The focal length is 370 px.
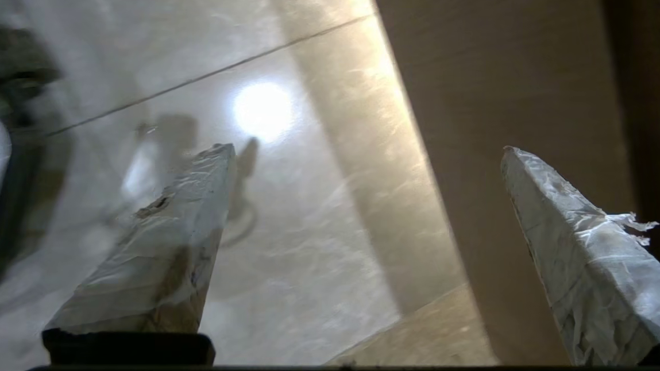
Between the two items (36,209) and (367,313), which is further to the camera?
(367,313)

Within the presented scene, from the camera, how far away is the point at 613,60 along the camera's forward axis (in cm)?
20.6

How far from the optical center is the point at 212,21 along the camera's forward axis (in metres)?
0.58

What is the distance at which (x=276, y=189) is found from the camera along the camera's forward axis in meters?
0.65

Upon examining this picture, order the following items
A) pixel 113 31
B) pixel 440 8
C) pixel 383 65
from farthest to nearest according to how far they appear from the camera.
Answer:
pixel 383 65 > pixel 113 31 > pixel 440 8

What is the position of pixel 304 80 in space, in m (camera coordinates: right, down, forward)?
(-0.045, -0.177, 0.633)

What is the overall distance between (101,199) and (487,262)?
1.844 feet

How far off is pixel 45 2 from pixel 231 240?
0.43 m

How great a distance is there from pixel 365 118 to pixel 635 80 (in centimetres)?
48.7

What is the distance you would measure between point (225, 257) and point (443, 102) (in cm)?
44.8

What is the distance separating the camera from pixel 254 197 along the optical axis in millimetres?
641

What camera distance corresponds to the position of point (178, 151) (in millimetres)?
598

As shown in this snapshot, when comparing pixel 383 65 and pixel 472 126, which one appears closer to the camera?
pixel 472 126

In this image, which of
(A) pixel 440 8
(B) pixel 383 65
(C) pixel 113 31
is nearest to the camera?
(A) pixel 440 8

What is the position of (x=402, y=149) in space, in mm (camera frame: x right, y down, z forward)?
(135, -68, 700)

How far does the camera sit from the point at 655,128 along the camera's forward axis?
0.20 meters

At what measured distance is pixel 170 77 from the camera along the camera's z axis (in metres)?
0.58

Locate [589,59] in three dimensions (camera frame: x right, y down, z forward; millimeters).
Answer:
(156, -76, 218)

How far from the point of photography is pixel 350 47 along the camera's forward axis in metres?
0.64

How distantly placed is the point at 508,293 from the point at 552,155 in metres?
0.23

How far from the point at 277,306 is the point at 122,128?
0.39 m

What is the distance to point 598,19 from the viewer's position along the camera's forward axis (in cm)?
20.3
